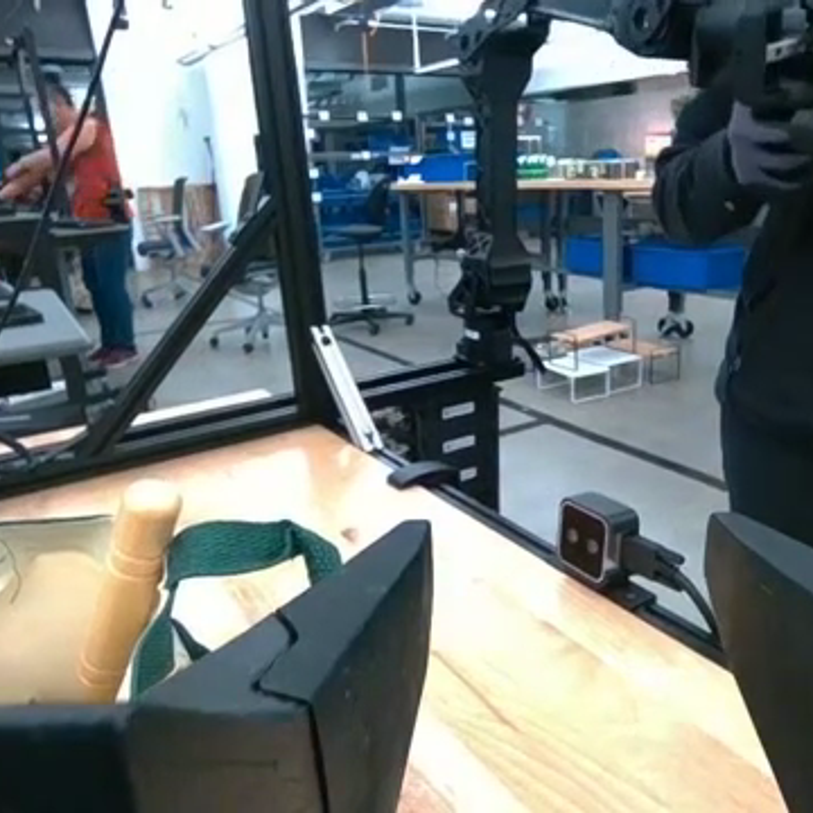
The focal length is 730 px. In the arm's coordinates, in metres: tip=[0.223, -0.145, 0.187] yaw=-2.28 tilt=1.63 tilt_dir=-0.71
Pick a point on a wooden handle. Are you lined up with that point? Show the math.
Wooden handle: at (152, 500)
Going straight down, the gripper lands: below the picture
Offset right in the picture ≈ -0.116 m
Offset up in the picture ≈ 0.103 m
Picture right, in the arm's axes = (cos(yaw), sin(yaw)) = (cos(-2.28), sin(-2.28)) = (-0.651, -0.759)
Picture up, in the arm's axes = (-sin(yaw), cos(yaw)) = (0.759, -0.651)
Move = offset right × picture right + offset up × picture up = -0.116 × (-0.651, -0.759) + 0.103 × (0.759, -0.651) = (0.154, 0.021) m
Target = tip + move = (0.223, -0.145) + (0.154, 0.021) = (0.377, -0.124) m
Distance to move = √(0.154² + 0.021²) = 0.155 m
Lined up (within 0.02 m)? 0.155 ≥ 0.02, so no
